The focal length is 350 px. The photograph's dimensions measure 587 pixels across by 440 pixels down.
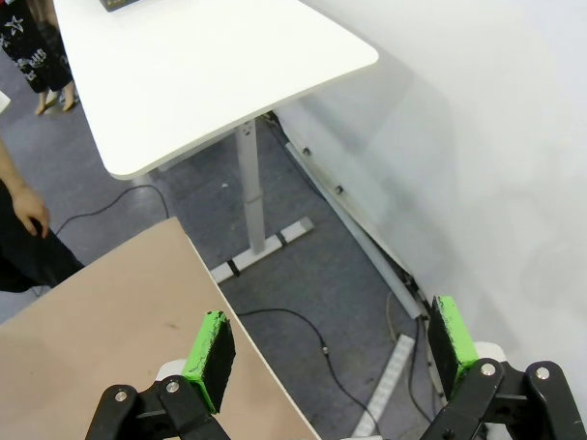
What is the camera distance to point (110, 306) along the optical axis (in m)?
0.384

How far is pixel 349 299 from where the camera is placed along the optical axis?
125.7 cm

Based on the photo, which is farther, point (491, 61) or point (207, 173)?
point (207, 173)

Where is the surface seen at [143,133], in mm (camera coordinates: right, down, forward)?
(-236, -137, 510)

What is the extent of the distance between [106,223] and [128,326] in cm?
118.0

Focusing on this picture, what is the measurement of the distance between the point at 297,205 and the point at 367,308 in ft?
1.659

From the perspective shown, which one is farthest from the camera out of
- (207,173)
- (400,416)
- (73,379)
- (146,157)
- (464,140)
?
(207,173)

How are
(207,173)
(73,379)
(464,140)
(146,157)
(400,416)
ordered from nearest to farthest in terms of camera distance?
(73,379) → (146,157) → (464,140) → (400,416) → (207,173)

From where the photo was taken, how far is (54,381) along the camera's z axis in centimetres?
32.2

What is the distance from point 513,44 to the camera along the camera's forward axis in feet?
1.495

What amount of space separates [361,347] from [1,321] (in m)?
1.487

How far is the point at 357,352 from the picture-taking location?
115.7cm

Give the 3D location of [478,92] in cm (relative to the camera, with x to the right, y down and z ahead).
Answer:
(35.4, -24.8, 58.2)

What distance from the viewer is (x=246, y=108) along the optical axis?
532mm

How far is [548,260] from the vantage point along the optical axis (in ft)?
1.913

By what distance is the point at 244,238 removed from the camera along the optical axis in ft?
4.578

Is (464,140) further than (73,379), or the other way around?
(464,140)

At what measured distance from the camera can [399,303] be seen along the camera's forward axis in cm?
125.9

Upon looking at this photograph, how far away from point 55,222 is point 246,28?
1.274m

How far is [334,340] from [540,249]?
0.772 metres

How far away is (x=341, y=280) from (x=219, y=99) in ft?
2.991

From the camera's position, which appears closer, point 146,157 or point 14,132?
point 146,157

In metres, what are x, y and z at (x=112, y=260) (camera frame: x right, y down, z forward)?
(-0.236, 0.052, 0.415)
